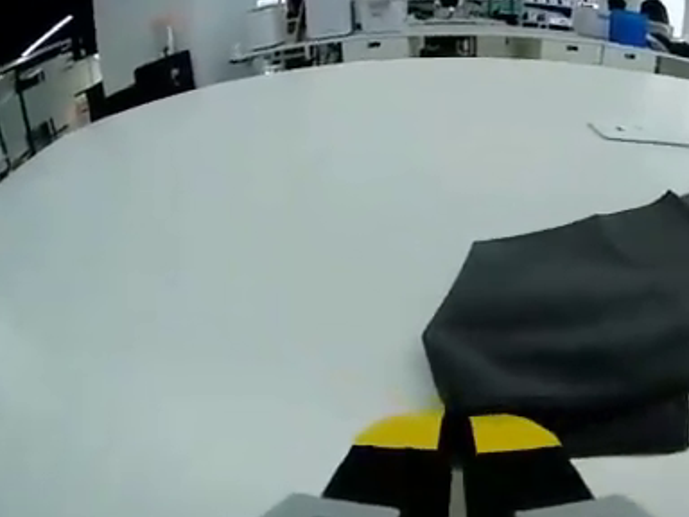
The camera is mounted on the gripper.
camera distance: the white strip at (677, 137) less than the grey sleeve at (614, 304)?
No
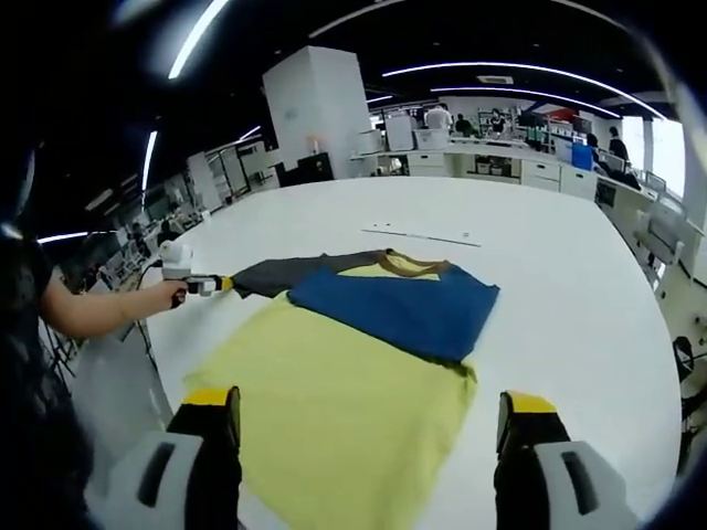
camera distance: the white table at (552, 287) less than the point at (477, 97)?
Yes
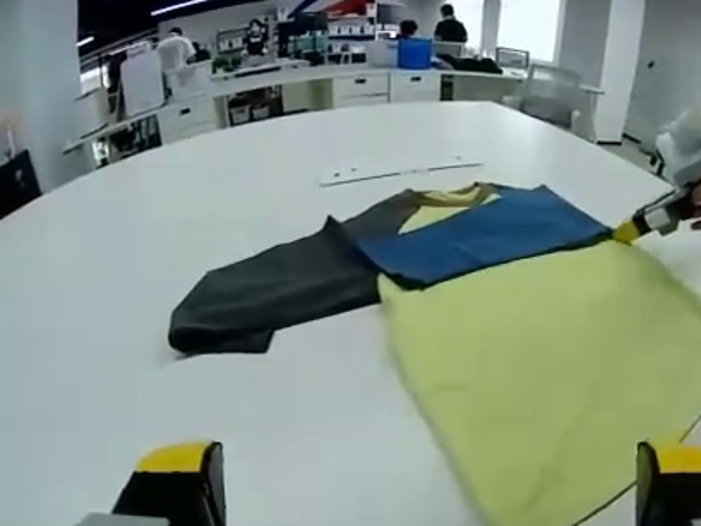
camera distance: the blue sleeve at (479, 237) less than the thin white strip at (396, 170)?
Yes
